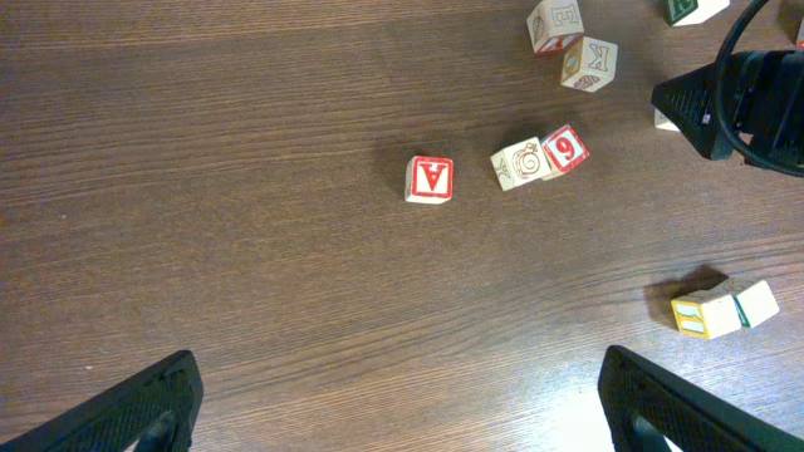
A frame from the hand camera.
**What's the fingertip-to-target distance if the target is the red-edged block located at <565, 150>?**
~268 mm.

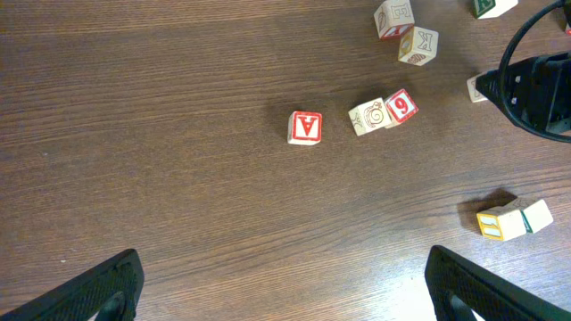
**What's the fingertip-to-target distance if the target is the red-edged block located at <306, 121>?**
~215 mm.

